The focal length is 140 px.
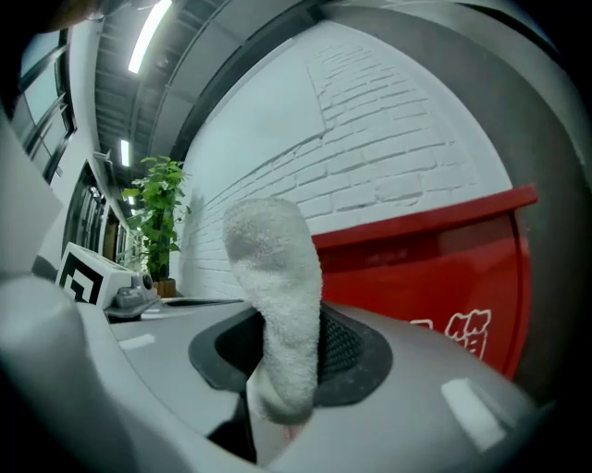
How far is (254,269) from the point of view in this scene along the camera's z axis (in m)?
0.075

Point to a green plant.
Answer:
[158,212]

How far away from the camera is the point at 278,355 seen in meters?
0.070

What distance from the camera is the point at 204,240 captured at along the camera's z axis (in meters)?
0.955

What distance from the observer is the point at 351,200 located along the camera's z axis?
375 mm

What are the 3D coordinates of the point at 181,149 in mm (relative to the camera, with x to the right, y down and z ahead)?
(-2619, -1928, 2430)

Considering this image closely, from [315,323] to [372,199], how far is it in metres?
0.359

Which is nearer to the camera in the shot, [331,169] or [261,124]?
[331,169]

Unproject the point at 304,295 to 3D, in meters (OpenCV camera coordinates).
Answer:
(0.005, 0.034, 0.072)

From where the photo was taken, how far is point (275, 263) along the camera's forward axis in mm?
72

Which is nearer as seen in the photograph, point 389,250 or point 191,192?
point 389,250

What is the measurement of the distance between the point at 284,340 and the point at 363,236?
4.12 inches

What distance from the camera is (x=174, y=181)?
0.936 meters

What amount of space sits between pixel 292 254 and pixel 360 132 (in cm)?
49.5

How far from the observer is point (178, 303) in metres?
0.121

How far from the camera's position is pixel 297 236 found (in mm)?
74

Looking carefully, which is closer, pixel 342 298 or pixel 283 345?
pixel 283 345

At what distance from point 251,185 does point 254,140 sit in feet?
0.987
